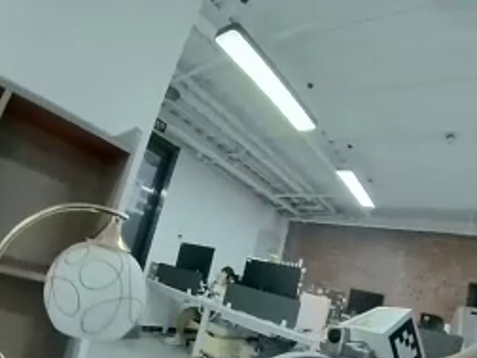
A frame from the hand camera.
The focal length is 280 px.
[request] Measure the width of the white globe shade from the image. Roughly is fine.
[reply] Roughly 0.12 metres
